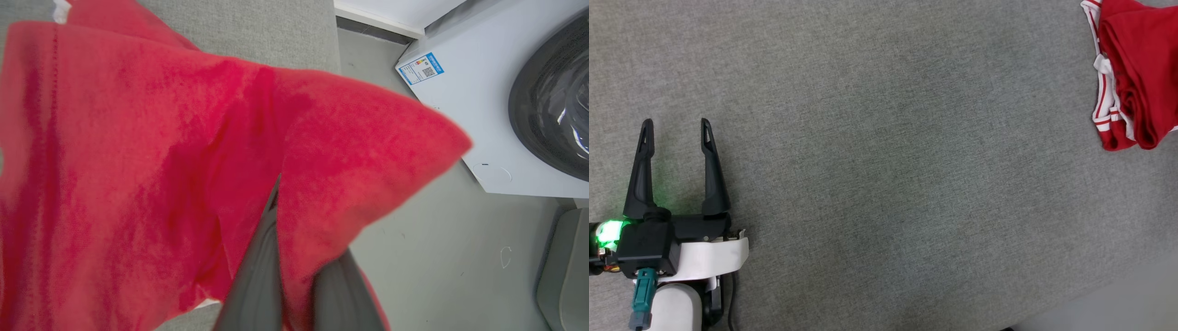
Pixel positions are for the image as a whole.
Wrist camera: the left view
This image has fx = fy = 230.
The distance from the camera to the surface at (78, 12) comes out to eleven centimetres.
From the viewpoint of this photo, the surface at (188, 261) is twelve centimetres away.
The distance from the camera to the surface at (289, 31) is nineteen centimetres.
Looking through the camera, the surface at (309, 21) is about twenty centimetres away.
